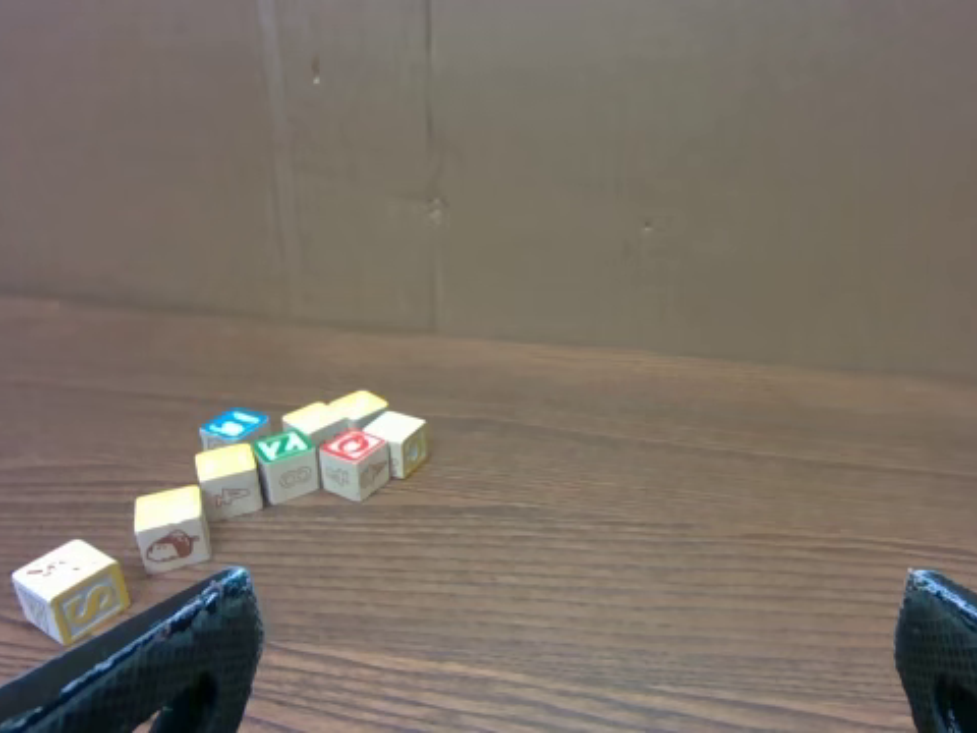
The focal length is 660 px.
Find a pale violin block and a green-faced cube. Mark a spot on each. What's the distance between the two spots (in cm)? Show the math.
Pale violin block: pixel (224, 465), depth ≈ 37.9 cm
Green-faced cube: pixel (283, 450), depth ≈ 39.6 cm
Difference in the image plane ≈ 2.7 cm
Depth difference = 39.6 − 37.9 = 1.7 cm
Total distance = √(difference in the image plane² + depth difference²) = √(2.7² + 1.7²) = 3.2 cm
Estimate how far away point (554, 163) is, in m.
0.57
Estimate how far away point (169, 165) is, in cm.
60.8
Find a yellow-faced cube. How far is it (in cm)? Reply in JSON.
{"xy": [72, 589], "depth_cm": 29.3}
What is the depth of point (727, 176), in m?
0.56
